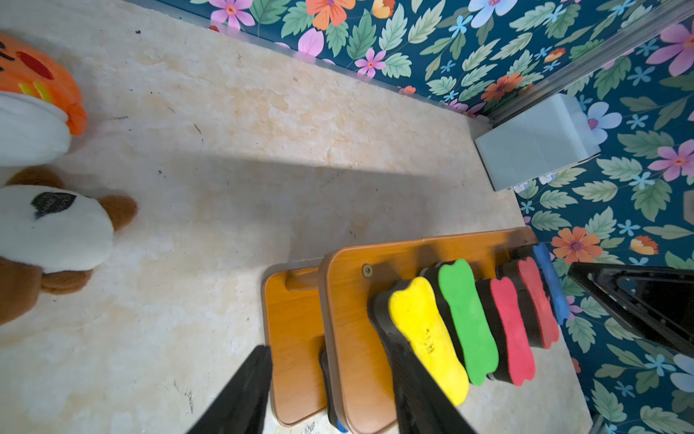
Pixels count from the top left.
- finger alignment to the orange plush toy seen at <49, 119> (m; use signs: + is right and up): (-0.201, 0.070)
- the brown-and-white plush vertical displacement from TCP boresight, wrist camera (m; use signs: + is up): 0.008
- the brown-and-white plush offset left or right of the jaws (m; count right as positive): -0.192
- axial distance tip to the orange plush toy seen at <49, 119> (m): 0.118
